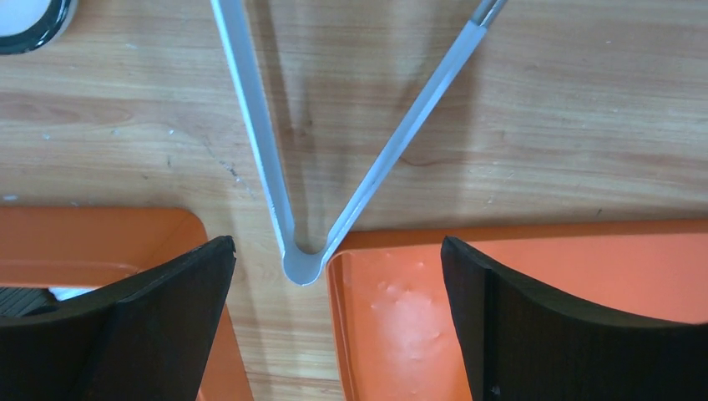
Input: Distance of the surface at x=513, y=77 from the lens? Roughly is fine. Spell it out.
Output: one hundred fifty-five millimetres
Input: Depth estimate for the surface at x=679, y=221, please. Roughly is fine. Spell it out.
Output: one hundred eighty millimetres
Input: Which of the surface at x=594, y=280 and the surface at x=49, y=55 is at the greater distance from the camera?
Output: the surface at x=594, y=280
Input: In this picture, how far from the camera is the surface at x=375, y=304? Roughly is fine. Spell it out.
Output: two hundred twenty-four millimetres
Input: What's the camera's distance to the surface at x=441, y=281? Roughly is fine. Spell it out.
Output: two hundred eleven millimetres
